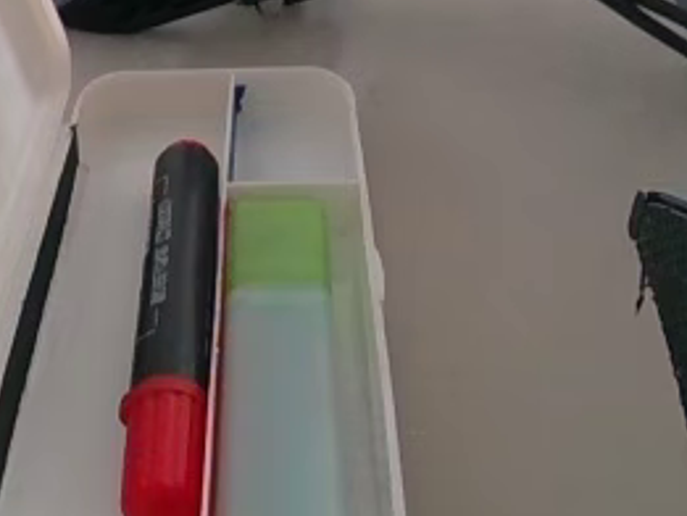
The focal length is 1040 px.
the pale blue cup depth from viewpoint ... Can't see any pale blue cup.
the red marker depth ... 237mm.
